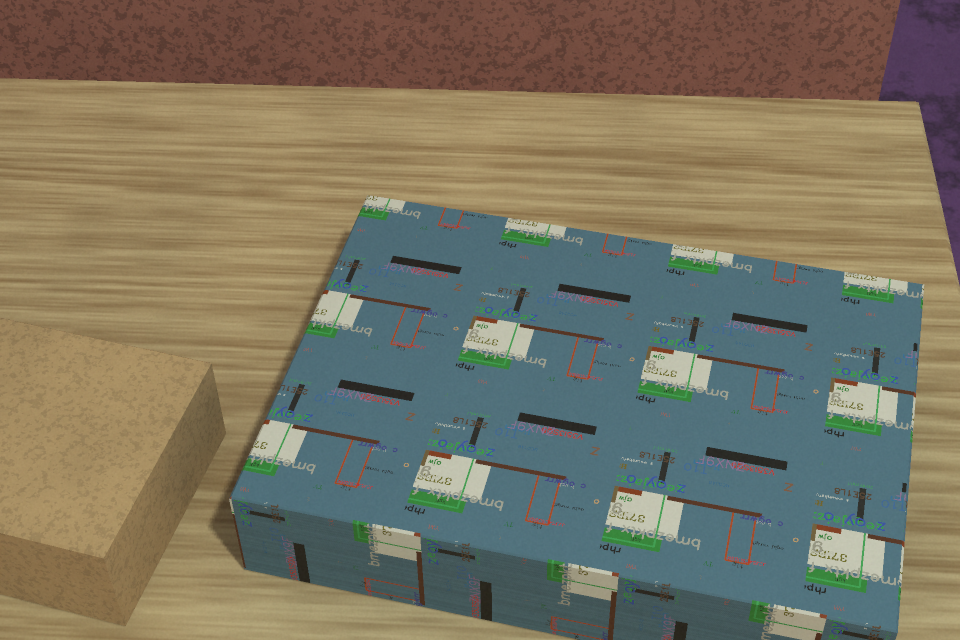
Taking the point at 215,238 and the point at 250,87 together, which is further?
the point at 250,87

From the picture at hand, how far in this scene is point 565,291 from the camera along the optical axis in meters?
0.547

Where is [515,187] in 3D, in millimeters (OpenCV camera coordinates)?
(15, -56, 648)

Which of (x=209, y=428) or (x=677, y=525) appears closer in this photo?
(x=677, y=525)

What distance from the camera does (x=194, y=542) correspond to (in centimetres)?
52.3

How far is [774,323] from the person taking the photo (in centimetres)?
53.5

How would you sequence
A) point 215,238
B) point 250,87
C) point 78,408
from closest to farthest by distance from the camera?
point 78,408 → point 215,238 → point 250,87

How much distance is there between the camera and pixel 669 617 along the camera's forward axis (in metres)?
0.472

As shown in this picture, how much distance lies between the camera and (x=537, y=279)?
55.2 centimetres

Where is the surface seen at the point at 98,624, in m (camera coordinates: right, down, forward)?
(-0.124, 0.099, 0.501)

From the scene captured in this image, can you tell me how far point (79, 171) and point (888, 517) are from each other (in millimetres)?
371

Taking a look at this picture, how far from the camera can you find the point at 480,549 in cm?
47.2

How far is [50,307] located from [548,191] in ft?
0.681

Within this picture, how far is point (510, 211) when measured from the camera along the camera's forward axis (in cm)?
63.7

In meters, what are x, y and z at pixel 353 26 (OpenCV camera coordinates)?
(-0.067, -0.155, 0.810)

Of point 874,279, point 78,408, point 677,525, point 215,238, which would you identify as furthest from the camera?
point 215,238

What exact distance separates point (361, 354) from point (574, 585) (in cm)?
11.3

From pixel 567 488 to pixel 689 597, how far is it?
52 mm

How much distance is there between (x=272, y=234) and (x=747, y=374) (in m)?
0.214

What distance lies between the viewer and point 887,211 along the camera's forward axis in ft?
2.081

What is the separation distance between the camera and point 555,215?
635 millimetres

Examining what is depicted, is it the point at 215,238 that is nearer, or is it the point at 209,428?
the point at 209,428

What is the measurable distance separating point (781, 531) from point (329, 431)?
14.8 cm
